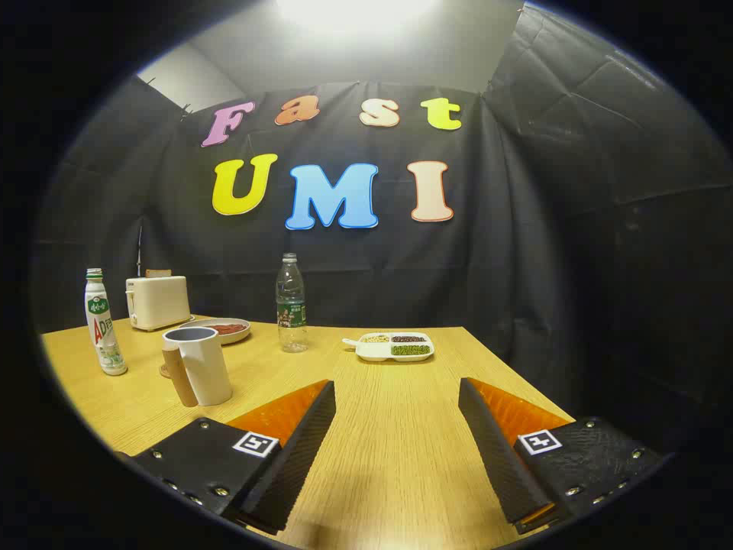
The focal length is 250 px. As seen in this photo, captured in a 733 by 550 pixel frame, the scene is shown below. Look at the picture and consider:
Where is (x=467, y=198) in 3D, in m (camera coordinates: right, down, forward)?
(0.373, -0.340, 0.854)

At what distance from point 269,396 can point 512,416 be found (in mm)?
309

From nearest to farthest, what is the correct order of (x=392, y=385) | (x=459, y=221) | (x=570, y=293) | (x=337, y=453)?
(x=337, y=453) → (x=392, y=385) → (x=570, y=293) → (x=459, y=221)

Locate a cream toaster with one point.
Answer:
(157, 302)

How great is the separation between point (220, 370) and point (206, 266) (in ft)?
2.76

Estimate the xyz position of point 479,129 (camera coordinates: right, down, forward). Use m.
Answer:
(0.450, -0.725, 0.817)

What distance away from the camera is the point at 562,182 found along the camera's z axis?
0.59 m

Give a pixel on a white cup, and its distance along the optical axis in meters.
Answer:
(203,365), 0.240 meters

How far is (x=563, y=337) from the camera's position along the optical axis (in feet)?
1.93

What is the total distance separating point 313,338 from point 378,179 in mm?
698

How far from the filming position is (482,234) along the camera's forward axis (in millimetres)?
830

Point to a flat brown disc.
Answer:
(166, 373)

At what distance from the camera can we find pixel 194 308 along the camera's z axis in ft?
3.00

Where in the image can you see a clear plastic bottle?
(290, 305)

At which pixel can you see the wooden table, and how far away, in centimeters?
(394, 443), 18.9 centimeters

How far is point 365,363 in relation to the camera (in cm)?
43.1

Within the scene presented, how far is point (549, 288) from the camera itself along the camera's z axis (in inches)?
25.09

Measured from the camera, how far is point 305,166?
92.4 centimetres

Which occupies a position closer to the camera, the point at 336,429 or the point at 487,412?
the point at 487,412

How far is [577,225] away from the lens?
56.2 centimetres

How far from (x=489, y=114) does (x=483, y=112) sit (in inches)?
1.02

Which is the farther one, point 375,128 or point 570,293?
point 375,128

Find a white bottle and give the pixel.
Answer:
(104, 325)
